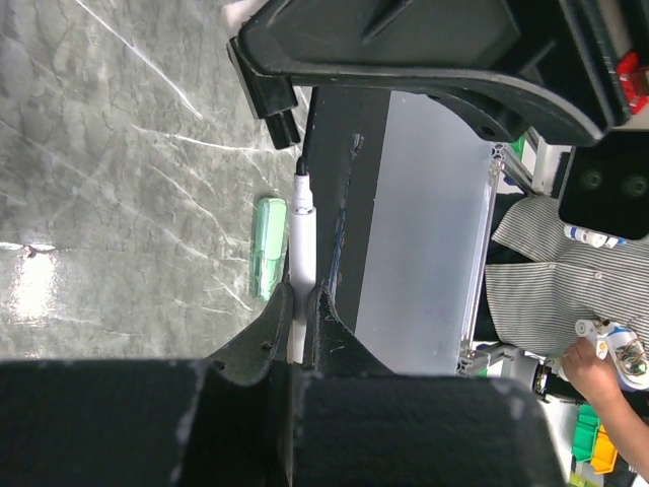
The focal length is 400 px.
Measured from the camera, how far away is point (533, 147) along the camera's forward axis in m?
0.92

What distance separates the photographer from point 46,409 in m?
0.03

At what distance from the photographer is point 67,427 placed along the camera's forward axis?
1.21 inches

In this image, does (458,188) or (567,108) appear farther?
(458,188)

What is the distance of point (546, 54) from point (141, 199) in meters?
0.22

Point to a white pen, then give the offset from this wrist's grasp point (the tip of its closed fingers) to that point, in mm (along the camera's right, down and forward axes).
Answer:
(302, 228), offset (-1, -23, -21)

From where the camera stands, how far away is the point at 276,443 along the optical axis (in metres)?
0.07

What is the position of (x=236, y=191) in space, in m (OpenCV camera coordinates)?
(-0.066, -0.042, 0.303)

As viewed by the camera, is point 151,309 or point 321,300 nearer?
point 321,300

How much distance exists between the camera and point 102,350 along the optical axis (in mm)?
240

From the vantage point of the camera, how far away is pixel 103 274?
0.23 metres

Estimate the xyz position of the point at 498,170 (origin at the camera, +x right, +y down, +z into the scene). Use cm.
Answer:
(34.5, -14.8, 77.7)

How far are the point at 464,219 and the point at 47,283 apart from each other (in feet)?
2.03

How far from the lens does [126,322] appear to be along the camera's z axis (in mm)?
249

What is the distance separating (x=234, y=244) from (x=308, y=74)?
21.3 cm

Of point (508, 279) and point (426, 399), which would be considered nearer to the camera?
point (426, 399)

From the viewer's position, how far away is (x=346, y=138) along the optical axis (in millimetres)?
393

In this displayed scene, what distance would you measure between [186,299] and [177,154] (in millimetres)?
100
